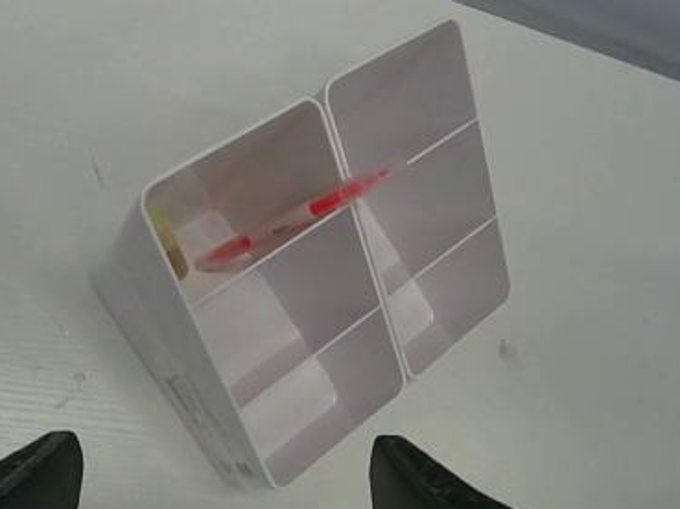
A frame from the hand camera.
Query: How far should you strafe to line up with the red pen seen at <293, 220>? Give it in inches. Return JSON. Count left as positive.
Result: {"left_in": -1.0}
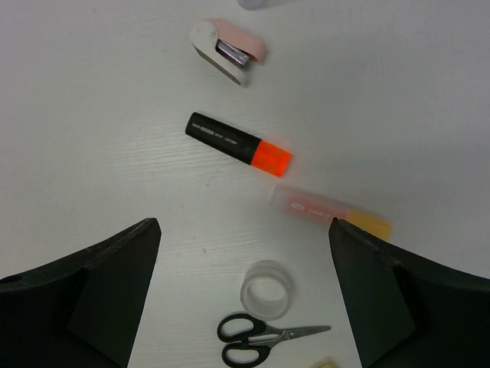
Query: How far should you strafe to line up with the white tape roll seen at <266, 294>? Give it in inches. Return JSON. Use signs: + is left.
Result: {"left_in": -1.0}
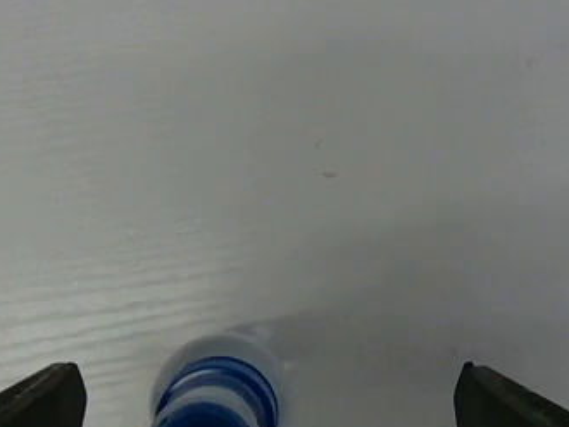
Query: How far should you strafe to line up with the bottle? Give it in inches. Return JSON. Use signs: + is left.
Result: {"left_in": 0.3}
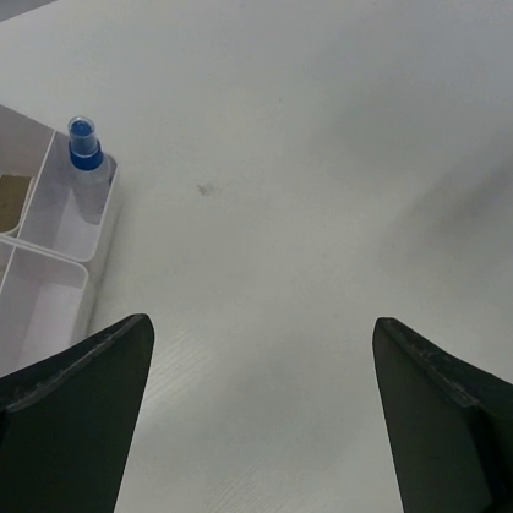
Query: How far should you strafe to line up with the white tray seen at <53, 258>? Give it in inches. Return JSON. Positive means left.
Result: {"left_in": 6.2}
